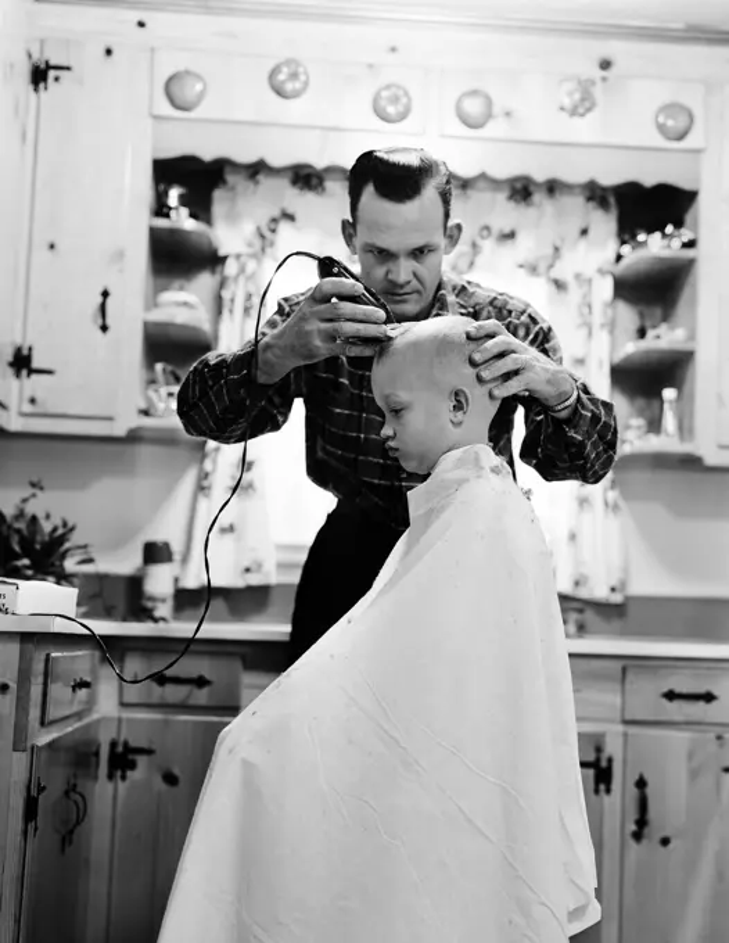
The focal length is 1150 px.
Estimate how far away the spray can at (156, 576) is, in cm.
299.2
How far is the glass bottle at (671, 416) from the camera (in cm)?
317.8
